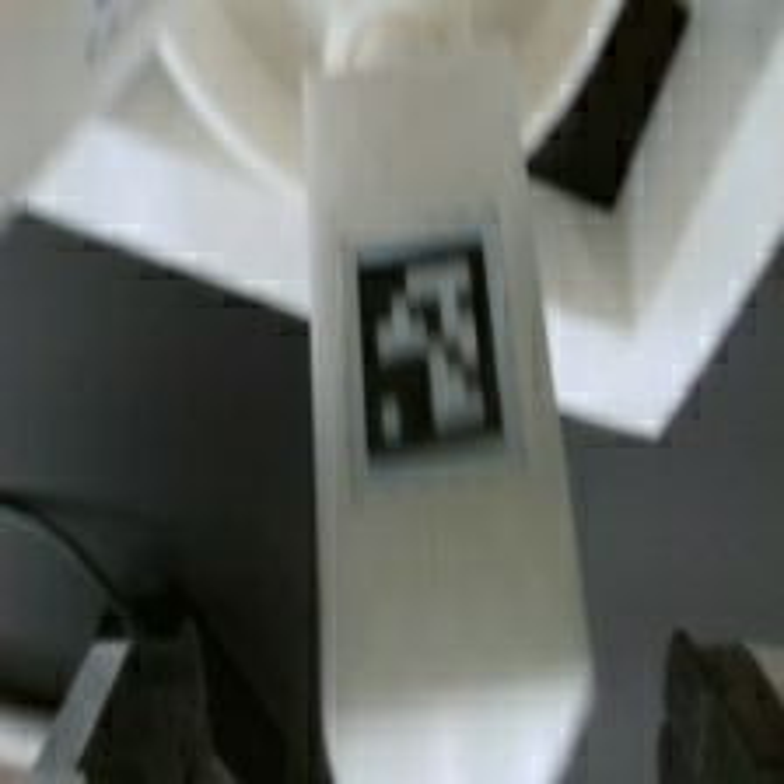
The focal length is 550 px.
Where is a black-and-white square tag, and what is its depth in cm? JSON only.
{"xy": [428, 344], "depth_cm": 8.4}
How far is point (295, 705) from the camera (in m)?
0.33
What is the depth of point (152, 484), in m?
0.24
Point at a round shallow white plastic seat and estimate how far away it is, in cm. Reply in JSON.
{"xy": [194, 124], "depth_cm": 12.9}
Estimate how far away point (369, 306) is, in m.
0.09
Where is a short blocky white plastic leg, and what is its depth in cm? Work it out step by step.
Pixel: (439, 491)
Endpoints: (316, 423), (554, 414)
Size in the image = sqrt((554 - 316)^2 + (423 - 414)^2) = 238 px
Actual size: about 3.5 cm
Distance from the camera = focal length * actual size / size in the image = 550 * 3.5 / 238 = 8.1 cm
